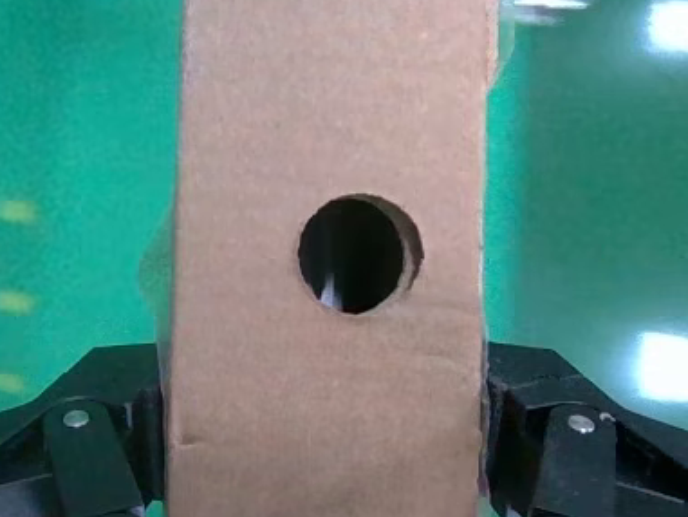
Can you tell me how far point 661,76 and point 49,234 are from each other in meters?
0.517

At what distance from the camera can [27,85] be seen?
48.6 centimetres

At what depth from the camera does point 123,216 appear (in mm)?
492

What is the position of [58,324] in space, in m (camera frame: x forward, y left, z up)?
(0.465, 0.174, -0.040)

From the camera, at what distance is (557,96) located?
0.655 meters

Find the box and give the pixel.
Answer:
[325, 288]

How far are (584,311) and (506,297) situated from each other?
6.8 centimetres

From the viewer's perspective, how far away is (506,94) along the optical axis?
0.639m

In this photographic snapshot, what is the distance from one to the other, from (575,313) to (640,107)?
0.618ft

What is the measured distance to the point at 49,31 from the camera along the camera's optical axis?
1.633ft

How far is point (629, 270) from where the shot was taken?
0.648m

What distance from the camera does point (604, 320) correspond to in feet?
2.074

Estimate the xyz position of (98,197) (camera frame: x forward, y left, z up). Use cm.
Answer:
(48.8, 15.6, 3.8)

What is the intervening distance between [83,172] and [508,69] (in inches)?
13.58

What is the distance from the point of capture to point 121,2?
20.39 inches
